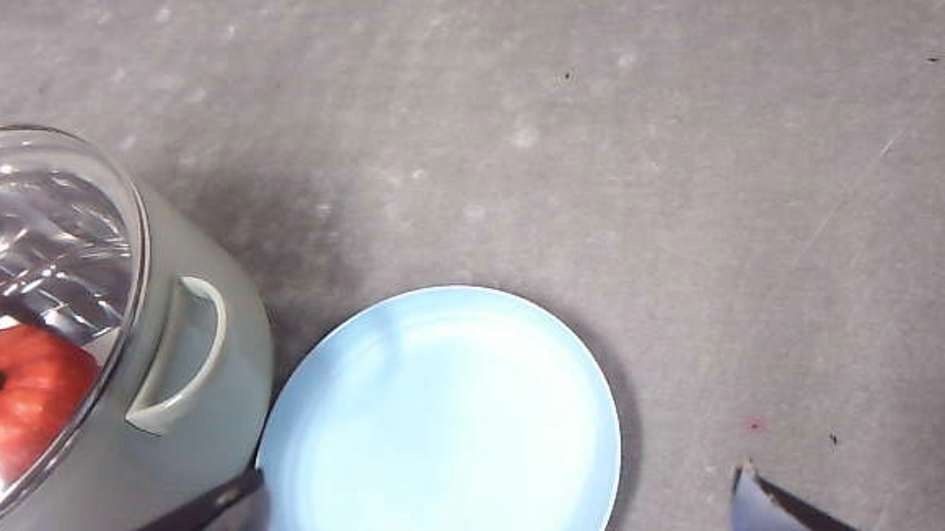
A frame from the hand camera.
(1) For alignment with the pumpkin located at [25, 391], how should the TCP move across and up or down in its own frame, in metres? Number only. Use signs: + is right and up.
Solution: [-0.232, -0.078]
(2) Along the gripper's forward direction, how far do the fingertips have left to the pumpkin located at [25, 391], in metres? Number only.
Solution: 0.213
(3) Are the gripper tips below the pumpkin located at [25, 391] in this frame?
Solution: yes
